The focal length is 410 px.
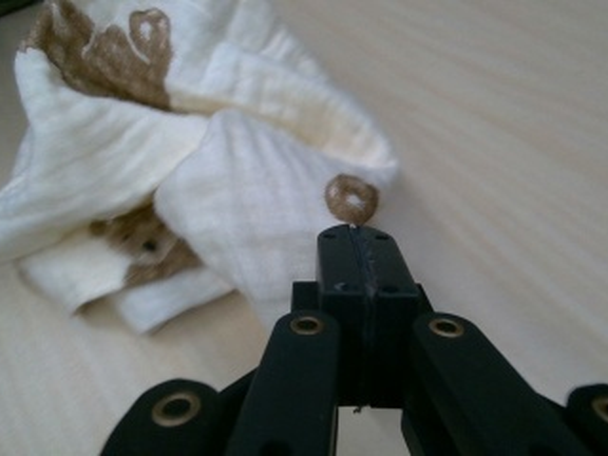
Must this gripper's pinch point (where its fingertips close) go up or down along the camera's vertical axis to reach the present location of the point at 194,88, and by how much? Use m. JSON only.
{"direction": "up", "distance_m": 0.057}

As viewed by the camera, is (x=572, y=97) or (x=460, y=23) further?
(x=460, y=23)

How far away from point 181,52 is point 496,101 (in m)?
0.161

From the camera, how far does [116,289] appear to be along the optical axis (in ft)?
0.491

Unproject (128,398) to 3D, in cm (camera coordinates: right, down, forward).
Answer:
(-6.3, 6.1, 14.8)

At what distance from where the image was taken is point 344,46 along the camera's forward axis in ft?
0.810

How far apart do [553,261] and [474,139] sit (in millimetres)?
71

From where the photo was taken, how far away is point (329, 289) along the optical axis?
0.256 ft

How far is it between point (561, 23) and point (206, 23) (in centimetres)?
22.1

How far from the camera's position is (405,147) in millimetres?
202

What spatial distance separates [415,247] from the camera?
173 mm

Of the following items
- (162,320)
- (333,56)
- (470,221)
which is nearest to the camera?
(162,320)

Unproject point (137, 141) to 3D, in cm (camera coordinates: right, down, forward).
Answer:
(-5.1, -2.7, 12.8)

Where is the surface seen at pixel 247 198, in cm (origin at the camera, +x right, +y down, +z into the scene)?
(-1.6, -0.8, 11.7)

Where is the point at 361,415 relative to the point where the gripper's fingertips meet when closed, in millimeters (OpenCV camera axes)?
(9, 56, 28)

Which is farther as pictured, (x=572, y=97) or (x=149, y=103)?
(x=572, y=97)

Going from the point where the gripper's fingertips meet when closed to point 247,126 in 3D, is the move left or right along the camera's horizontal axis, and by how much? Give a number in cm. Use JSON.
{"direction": "left", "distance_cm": 2.8}

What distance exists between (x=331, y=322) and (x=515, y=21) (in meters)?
0.261

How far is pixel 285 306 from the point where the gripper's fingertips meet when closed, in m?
0.023

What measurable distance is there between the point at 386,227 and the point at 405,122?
0.065m

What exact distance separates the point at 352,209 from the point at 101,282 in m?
0.090

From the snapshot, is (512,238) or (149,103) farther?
(512,238)

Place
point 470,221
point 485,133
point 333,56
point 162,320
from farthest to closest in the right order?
1. point 333,56
2. point 485,133
3. point 470,221
4. point 162,320

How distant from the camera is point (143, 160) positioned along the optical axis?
0.415 ft

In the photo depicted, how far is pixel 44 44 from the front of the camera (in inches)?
5.09

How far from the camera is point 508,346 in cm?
14.9

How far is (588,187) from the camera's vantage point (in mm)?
184
